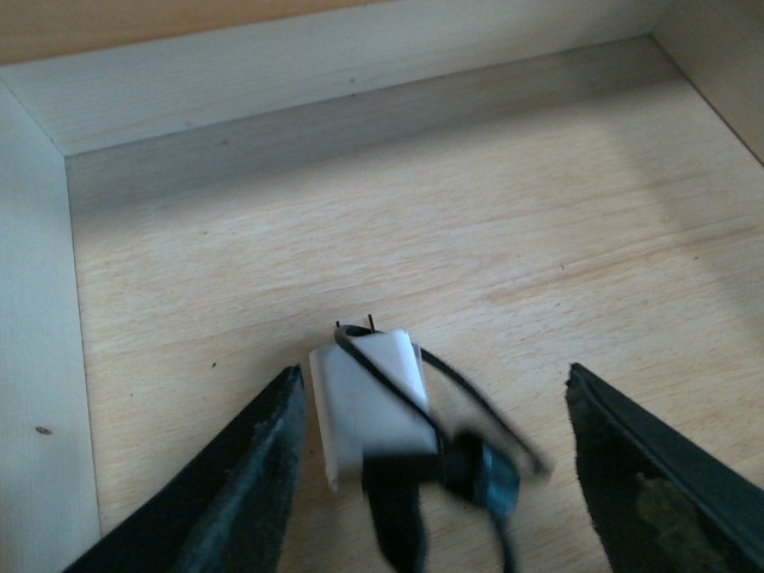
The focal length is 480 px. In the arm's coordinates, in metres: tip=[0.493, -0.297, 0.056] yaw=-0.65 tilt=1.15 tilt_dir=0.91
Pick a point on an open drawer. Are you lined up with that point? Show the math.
Open drawer: pixel (537, 238)
Where the gripper would land if lowered vertically: (398, 471)
Error right in the picture ≈ 0.072 m
Error up in the picture ≈ 0.119 m
Picture right, in the arm's axes = (cos(yaw), sin(yaw)) = (cos(-0.65), sin(-0.65)) = (0.796, -0.605)
Picture up, in the arm's axes = (-sin(yaw), cos(yaw)) = (0.605, 0.796)
Move = error right × picture right + error up × picture up = 0.072 × (0.796, -0.605) + 0.119 × (0.605, 0.796) = (0.129, 0.051) m
Target = tip + move = (0.493, -0.297) + (0.129, 0.051) = (0.622, -0.246) m
Distance to move = √(0.129² + 0.051²) = 0.139 m
Lined up (within 0.02 m)? 0.139 ≥ 0.02, so no
